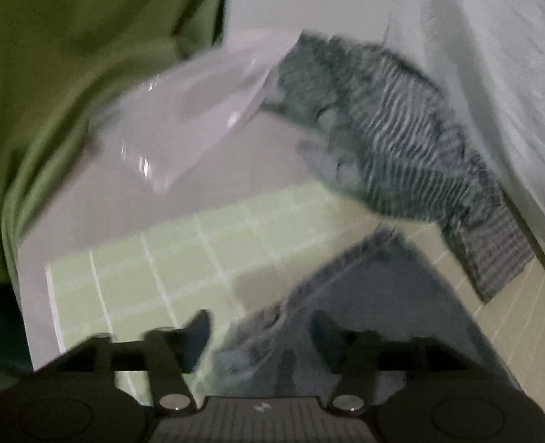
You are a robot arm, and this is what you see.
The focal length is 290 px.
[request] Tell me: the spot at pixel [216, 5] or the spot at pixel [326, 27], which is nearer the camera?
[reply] The spot at pixel [216, 5].
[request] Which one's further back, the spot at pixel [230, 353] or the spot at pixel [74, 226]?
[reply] The spot at pixel [74, 226].
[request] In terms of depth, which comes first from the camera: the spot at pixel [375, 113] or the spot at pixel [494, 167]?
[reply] The spot at pixel [375, 113].
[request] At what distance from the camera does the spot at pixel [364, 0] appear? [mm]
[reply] ~429 millimeters.
